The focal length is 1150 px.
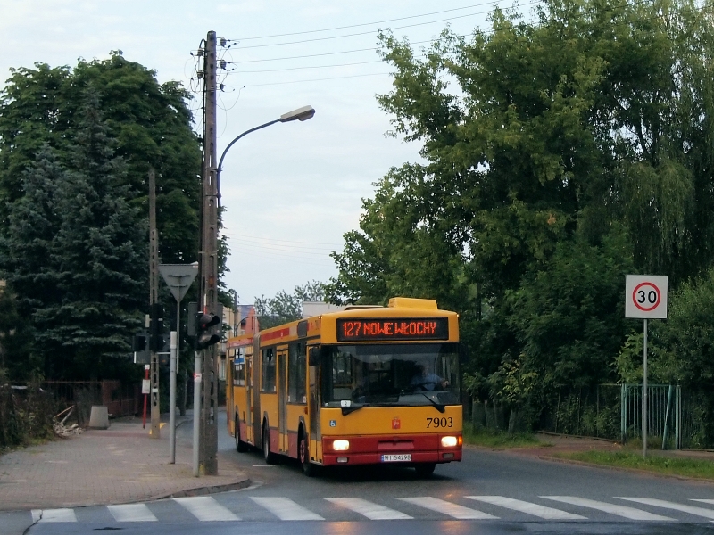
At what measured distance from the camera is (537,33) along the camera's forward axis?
112 ft

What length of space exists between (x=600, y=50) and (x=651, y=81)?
226cm

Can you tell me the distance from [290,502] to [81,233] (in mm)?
29914

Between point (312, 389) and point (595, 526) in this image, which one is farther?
point (312, 389)

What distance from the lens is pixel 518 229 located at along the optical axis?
112ft

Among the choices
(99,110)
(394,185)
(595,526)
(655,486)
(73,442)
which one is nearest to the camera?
(595,526)

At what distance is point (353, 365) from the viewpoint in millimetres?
18172

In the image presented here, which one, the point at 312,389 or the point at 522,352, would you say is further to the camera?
the point at 522,352

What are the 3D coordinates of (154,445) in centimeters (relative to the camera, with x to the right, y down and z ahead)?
(-525, 462, 2981)

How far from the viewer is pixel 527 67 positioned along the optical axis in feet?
113

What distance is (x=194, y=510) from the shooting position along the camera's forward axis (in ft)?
47.2

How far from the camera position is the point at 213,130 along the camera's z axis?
20.8 metres

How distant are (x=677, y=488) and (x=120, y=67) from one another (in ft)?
127

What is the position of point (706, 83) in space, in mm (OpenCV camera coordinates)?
(9950, -5248, 32672)

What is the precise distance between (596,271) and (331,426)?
13564 mm

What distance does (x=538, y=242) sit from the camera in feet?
110

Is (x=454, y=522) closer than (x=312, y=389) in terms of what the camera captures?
Yes

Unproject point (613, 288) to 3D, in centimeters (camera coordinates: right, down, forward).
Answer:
(657, 54, 2940)

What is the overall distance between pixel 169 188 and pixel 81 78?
5.94 meters

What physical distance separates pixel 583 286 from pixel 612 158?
7.49 metres

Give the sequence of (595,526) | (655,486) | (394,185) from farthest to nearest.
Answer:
(394,185)
(655,486)
(595,526)

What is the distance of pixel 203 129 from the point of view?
68.8 ft

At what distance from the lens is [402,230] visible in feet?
122
